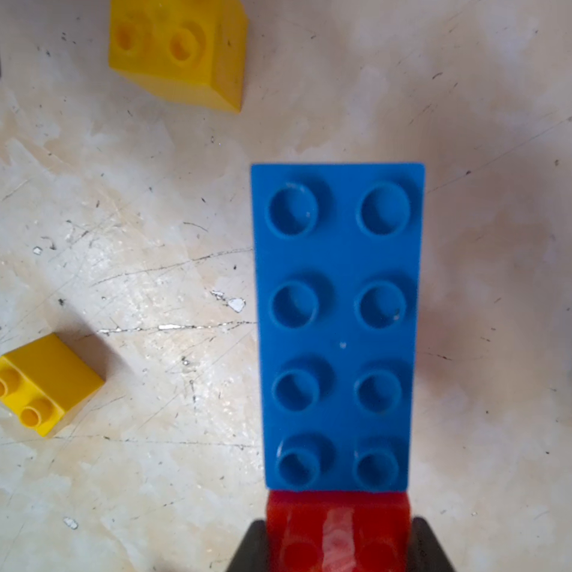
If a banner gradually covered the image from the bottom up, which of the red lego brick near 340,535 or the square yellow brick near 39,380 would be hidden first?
The red lego brick
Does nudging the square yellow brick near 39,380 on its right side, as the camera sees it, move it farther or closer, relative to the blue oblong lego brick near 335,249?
Farther
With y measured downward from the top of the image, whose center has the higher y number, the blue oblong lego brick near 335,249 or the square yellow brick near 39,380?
The square yellow brick
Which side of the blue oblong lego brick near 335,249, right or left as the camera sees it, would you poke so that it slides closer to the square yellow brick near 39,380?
Right
